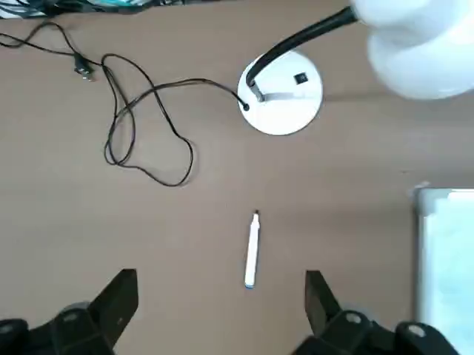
Along the approach direction, how far is the marker past the fingertips? Tell me briefly. About 13.1 in along the axis.
Left or right: where is the marker relative to the jaws? Answer in a sentence. Pretty sure it's right.
